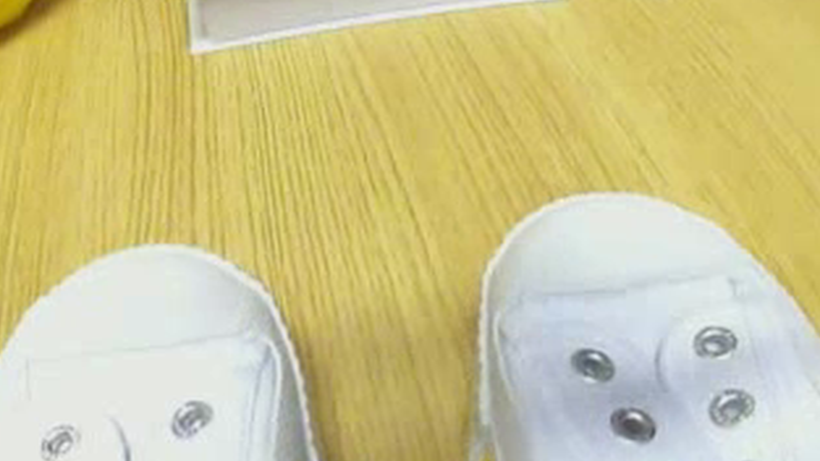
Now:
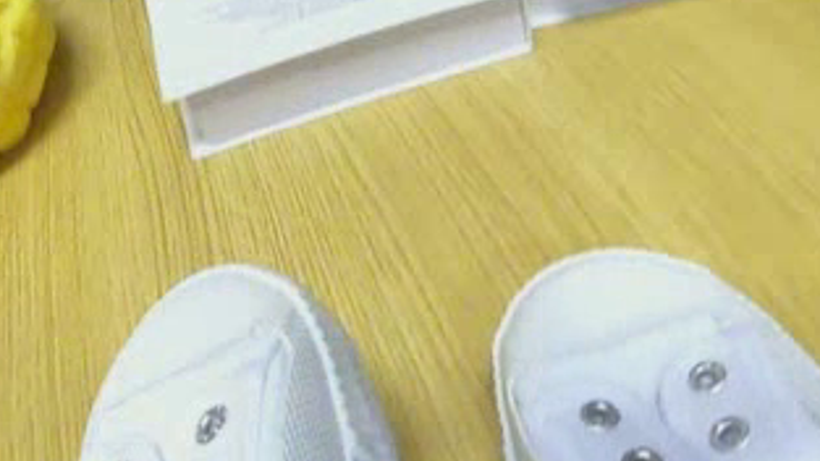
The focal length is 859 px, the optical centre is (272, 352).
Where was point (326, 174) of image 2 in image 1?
[330, 87]
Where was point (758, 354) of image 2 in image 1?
[772, 329]
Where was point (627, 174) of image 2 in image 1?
[648, 129]
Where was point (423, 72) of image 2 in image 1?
[450, 1]
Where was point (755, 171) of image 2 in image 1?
[782, 148]
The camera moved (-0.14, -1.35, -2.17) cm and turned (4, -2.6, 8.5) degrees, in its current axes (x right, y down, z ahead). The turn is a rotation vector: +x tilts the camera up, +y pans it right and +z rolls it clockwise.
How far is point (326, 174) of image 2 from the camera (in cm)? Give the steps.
Match in image 1: (330, 87)
Lens distortion: too large to triangulate
Depth ≈ 33.4 cm
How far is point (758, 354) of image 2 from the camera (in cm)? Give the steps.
Match in image 1: (772, 329)
Lens distortion: too large to triangulate
Depth ≈ 17.8 cm
